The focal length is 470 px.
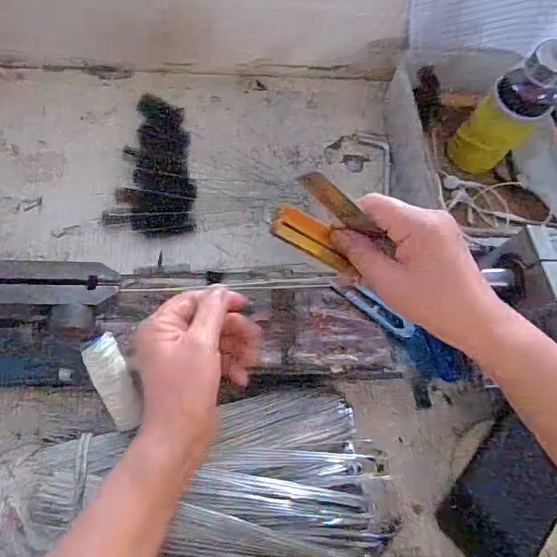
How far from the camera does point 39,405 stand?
1.393 feet

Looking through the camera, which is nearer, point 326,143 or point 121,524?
point 121,524

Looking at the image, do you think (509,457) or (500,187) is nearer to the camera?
(509,457)

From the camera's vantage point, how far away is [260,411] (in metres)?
0.435

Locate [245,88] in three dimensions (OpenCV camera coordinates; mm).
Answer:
(-47, -255, 612)

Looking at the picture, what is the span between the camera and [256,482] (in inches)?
16.59

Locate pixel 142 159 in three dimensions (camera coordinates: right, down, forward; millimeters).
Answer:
(-165, -143, 536)

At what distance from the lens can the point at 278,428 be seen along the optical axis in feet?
1.452

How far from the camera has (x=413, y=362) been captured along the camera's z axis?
47.7 centimetres

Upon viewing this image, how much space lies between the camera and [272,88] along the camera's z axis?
0.618 m

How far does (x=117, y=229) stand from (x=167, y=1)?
311 mm

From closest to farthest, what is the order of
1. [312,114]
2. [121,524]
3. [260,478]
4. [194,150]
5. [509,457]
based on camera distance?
[121,524], [260,478], [509,457], [194,150], [312,114]

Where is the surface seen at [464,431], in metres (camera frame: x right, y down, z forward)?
(0.174, 0.147, 0.493)

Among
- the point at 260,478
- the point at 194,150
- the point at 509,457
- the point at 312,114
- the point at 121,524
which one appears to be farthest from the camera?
the point at 312,114

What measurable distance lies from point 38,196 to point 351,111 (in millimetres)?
413

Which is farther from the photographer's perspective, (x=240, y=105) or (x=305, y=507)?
(x=240, y=105)

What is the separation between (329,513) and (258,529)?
67 mm

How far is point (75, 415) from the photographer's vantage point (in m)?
0.423

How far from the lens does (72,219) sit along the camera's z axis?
0.503 meters

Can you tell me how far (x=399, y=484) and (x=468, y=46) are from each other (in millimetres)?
507

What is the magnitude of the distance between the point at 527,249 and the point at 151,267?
34.5 cm

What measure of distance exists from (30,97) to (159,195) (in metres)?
0.226

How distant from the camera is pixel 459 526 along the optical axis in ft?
1.523
